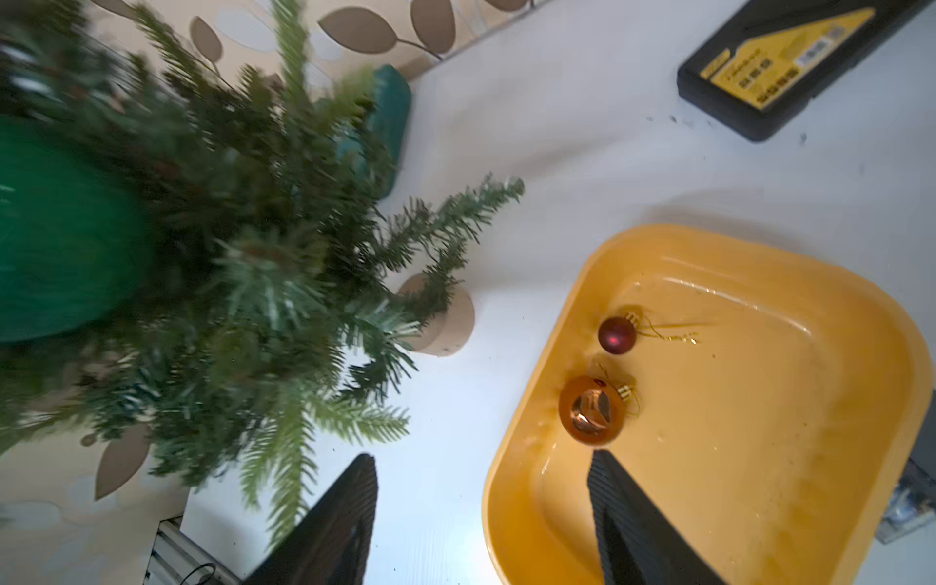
To lose sight of the yellow tray located at [765, 445] as quickly as possible by panning, which way should the camera go, left or right?

left

I want a half-size crop that includes the part of the yellow tray located at [765, 445]. Which half do I discard, left or right?

left

